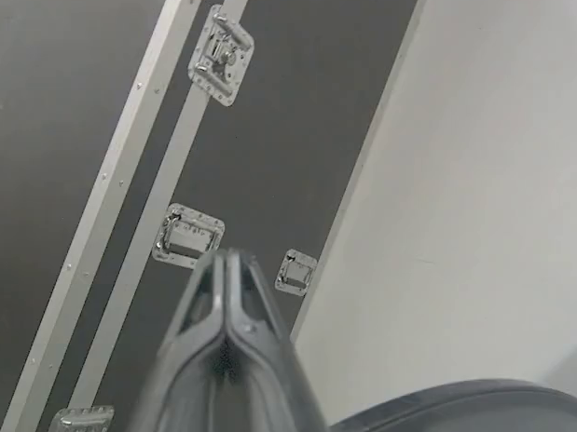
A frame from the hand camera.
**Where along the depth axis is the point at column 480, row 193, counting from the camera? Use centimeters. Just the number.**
111.2

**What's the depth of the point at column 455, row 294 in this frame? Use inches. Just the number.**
42.9

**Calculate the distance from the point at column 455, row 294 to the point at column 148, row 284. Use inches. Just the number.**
27.7

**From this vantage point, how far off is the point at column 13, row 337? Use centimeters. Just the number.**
71.2

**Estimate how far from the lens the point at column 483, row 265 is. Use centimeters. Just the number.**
107.8

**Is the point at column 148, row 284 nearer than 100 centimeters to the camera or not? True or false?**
True.

